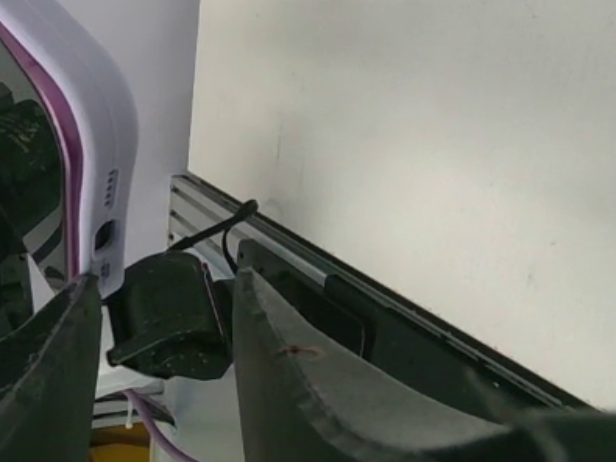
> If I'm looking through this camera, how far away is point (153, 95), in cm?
I'd say 75.6 cm.
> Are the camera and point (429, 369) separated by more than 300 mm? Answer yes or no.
yes
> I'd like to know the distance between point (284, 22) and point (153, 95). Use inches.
Just about 10.2 in.
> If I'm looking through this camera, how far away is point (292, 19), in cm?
Close to 54.1 cm.
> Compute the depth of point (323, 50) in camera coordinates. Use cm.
Roughly 50.0 cm.
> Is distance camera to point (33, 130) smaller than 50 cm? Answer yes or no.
yes
